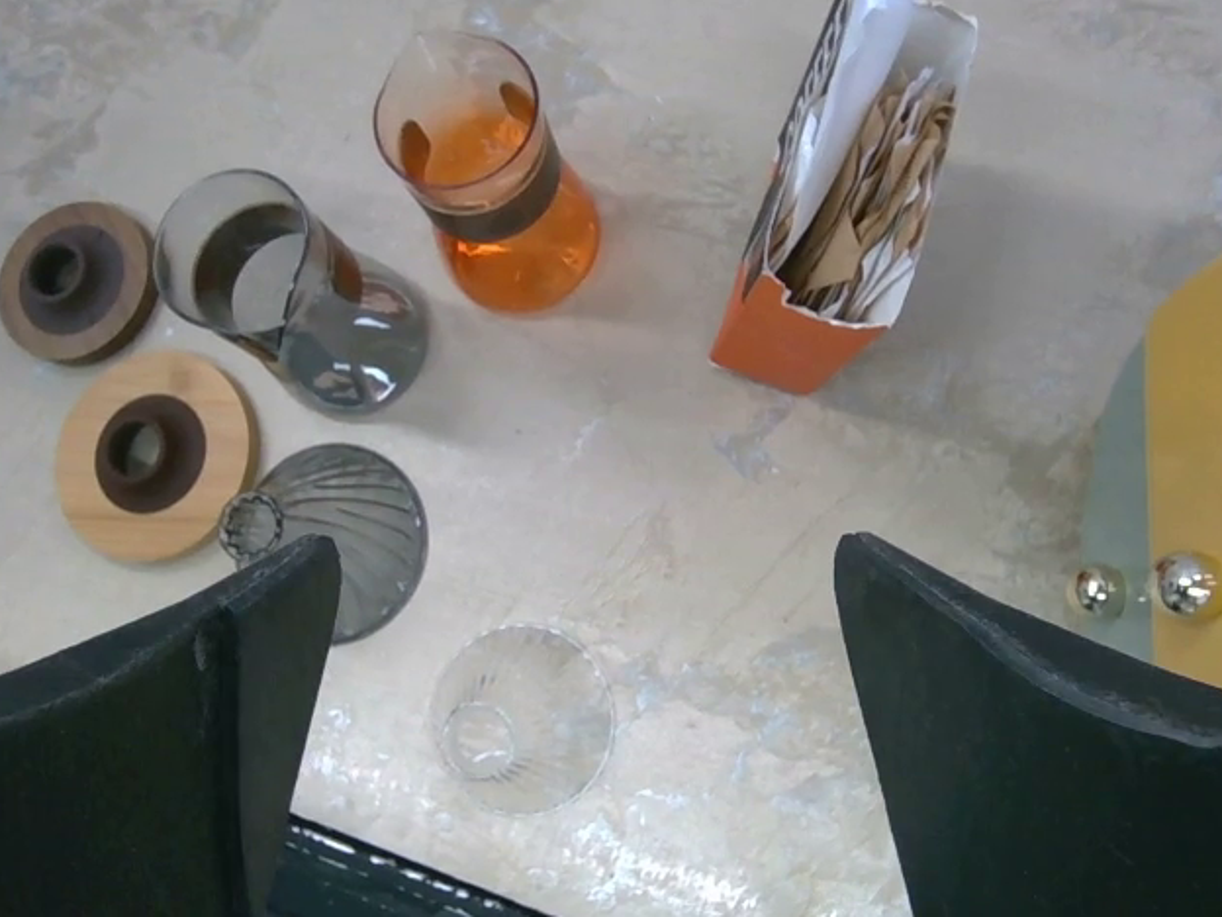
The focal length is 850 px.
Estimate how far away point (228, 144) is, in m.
0.518
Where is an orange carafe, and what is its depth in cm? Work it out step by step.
Pixel: (470, 151)
Endpoints: (419, 38), (552, 305)
Size in pixels = sqrt((552 - 419)**2 + (305 - 38)**2) = 298 px
Real size ~ 14.5 cm
Depth = focal length * real size / size in pixels = 850 * 14.5 / 298 = 41.4 cm
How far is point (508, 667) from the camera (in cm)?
43.7
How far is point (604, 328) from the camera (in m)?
0.462
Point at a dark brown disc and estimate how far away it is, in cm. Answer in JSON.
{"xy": [73, 285], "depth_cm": 48.7}
